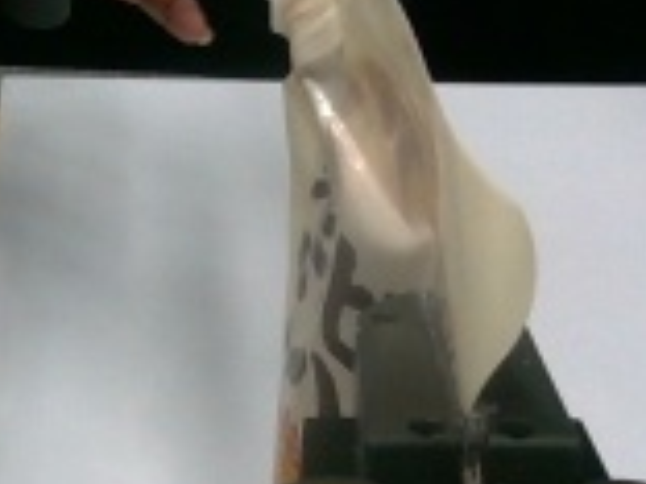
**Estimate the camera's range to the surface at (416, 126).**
Around 101 millimeters.

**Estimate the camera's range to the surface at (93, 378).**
Around 427 millimeters.

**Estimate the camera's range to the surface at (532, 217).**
Around 556 millimeters.

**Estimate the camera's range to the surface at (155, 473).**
Around 390 millimeters.

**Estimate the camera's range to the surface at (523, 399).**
Around 90 millimeters.

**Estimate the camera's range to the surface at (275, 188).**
Around 552 millimeters.

